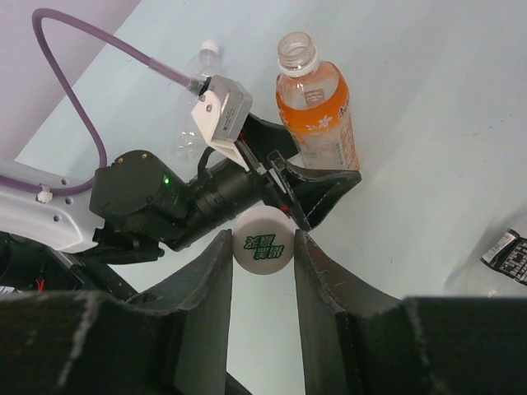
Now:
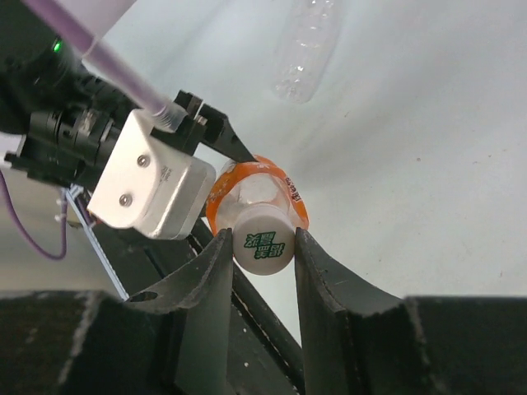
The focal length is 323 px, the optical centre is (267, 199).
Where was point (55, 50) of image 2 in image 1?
moved
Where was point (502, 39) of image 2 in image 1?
hidden
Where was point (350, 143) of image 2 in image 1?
hidden
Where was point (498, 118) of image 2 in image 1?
[355, 138]
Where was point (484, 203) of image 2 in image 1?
[362, 206]
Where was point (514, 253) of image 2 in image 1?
[394, 240]
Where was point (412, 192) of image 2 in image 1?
hidden
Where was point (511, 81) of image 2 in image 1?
[356, 111]
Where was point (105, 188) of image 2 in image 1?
moved
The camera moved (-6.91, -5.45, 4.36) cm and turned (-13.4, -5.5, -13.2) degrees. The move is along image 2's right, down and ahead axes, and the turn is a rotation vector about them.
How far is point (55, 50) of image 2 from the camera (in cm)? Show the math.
In image 1: it moved, so can't triangulate
Depth by eye: about 15.9 cm
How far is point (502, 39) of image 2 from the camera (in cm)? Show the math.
In image 1: hidden, so can't triangulate
Depth by eye: about 36.7 cm
